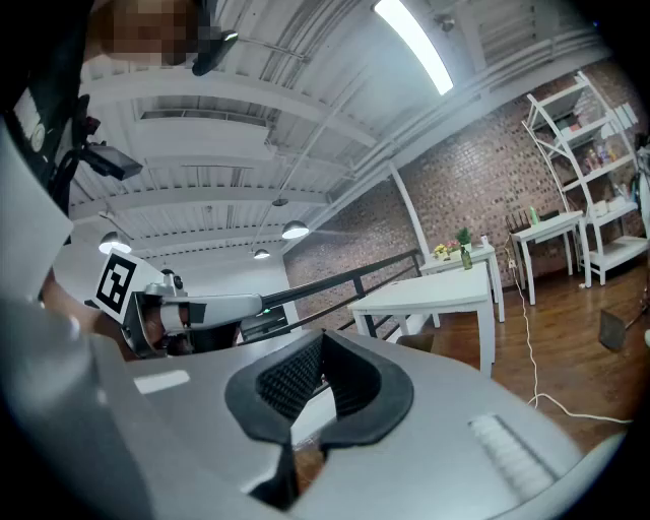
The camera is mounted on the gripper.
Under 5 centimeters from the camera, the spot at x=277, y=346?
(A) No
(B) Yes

(A) No

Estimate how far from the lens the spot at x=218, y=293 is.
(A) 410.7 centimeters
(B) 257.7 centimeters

(A) 410.7 centimeters

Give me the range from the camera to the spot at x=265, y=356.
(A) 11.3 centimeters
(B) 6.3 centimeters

(B) 6.3 centimeters

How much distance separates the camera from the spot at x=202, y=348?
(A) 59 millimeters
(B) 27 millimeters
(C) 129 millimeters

(C) 129 millimeters

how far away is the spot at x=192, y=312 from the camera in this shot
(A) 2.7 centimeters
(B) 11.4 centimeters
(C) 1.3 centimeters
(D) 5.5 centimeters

(B) 11.4 centimeters

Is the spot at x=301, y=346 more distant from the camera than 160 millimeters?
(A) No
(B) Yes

(A) No

